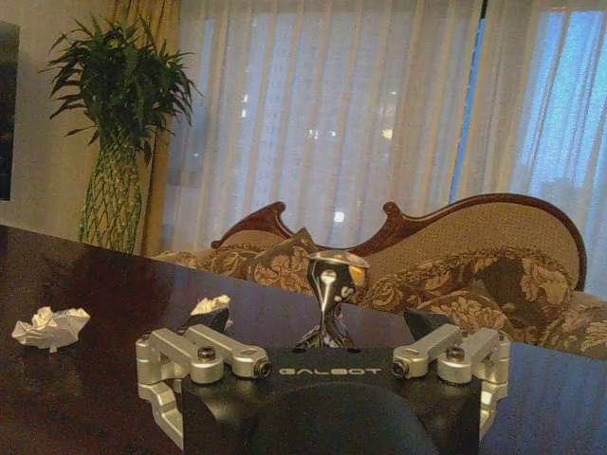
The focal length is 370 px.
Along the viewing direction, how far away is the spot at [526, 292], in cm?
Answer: 130.6 cm
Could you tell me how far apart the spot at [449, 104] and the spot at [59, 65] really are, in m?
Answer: 2.544 m
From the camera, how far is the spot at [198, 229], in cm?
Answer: 278.3 cm
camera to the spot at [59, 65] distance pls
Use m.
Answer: 2.460 m
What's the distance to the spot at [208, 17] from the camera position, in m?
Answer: 2.652 m
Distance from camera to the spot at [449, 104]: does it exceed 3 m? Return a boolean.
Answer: False
